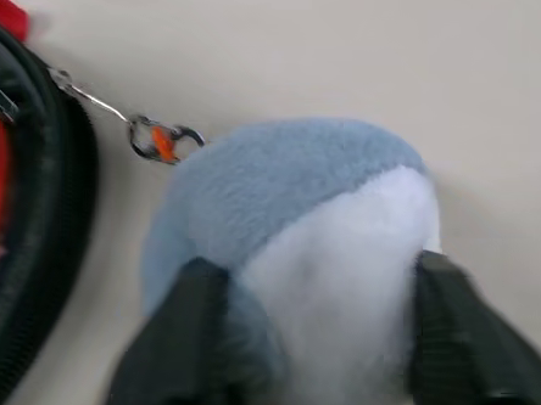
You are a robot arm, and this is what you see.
Operator: Point to the grey-white plush ball.
Robot: (297, 245)
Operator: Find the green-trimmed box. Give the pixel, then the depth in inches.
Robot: Not in view.
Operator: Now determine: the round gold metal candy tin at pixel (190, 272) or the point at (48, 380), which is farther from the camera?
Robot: Round gold metal candy tin not found.
Operator: Which is nearer to the camera, would you say: the point at (244, 200) or the point at (68, 325)?
Robot: The point at (244, 200).
